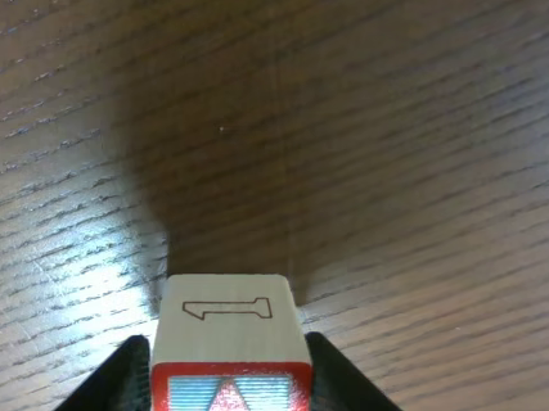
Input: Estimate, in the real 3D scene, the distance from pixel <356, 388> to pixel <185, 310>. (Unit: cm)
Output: ~3.6 centimeters
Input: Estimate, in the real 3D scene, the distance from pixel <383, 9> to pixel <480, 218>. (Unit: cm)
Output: ~5.2 centimeters
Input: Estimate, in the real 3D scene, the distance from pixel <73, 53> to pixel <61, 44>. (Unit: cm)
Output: ~0.3 centimeters
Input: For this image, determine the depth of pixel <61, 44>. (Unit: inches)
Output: ~3.0 inches
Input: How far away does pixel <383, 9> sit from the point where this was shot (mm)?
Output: ~83 millimeters
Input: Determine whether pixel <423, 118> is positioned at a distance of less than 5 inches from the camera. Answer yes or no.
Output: yes
